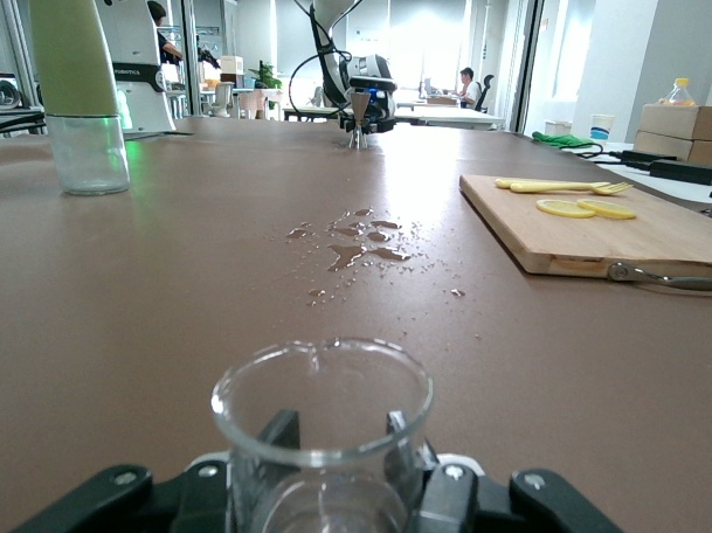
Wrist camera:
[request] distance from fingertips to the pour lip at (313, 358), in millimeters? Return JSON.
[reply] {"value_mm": 35}
